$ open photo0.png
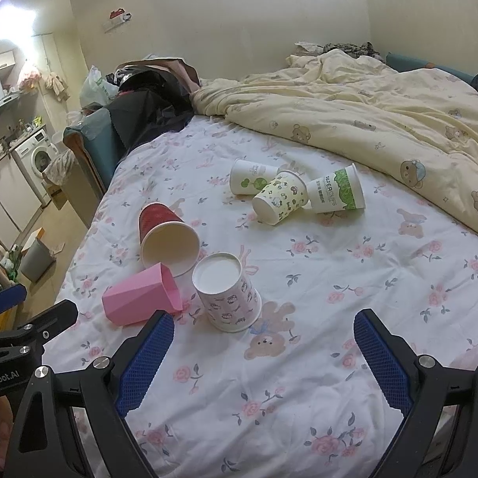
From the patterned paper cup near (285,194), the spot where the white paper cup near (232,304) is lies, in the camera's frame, 2 inches to the left, 5 inches down and 5 inches back.
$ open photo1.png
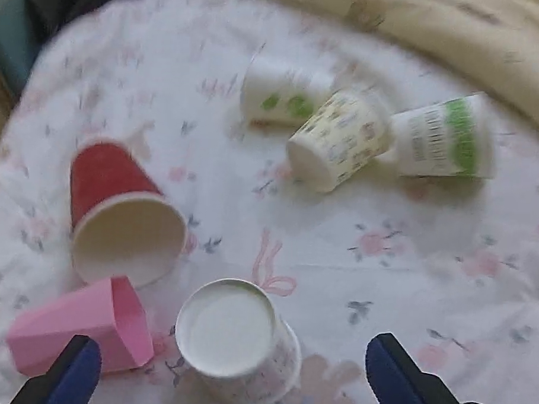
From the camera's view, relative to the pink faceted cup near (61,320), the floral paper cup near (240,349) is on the right.
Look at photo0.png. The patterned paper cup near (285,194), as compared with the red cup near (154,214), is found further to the right in the image.
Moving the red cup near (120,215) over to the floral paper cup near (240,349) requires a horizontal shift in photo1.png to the right.
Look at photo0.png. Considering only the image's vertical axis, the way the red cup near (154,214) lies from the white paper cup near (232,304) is up.
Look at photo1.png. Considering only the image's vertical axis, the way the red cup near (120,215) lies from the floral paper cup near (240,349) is up.
